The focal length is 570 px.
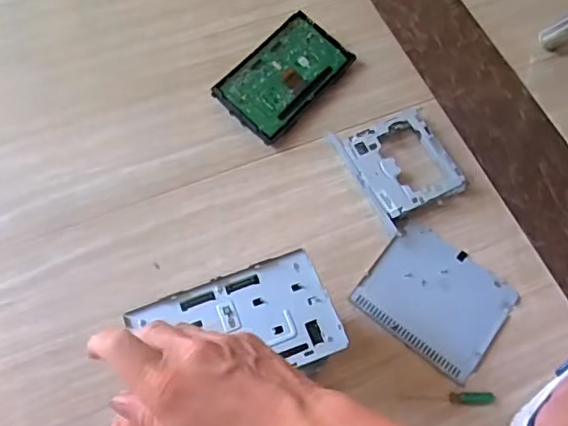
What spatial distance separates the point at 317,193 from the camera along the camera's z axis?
80.6 cm

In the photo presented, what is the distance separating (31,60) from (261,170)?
401 mm

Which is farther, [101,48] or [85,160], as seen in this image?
[101,48]

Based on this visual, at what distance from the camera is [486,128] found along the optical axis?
2.844 feet

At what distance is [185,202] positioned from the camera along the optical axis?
791mm

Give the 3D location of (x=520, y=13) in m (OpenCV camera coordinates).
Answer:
(0.386, -0.326, 0.935)

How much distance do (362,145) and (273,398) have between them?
53.4 cm

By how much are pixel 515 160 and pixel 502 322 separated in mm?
248

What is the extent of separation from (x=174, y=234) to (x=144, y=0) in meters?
0.42

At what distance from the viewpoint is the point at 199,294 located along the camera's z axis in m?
0.58

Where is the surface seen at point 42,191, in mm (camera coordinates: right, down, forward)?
(-334, -29, 793)

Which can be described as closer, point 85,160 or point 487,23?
point 85,160

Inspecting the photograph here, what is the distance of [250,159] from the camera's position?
2.683 feet

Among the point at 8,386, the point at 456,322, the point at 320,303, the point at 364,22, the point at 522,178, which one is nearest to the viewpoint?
the point at 320,303

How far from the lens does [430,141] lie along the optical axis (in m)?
0.81

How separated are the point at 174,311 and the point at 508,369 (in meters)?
0.43

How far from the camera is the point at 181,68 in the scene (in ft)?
2.90

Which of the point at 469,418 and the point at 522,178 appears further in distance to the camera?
the point at 522,178

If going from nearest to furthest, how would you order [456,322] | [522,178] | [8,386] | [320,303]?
[320,303]
[8,386]
[456,322]
[522,178]

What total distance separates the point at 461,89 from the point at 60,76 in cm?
61.5

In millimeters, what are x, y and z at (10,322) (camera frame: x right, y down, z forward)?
(-339, 135, 709)

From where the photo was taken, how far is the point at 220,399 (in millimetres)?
328

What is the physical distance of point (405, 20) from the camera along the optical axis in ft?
3.06
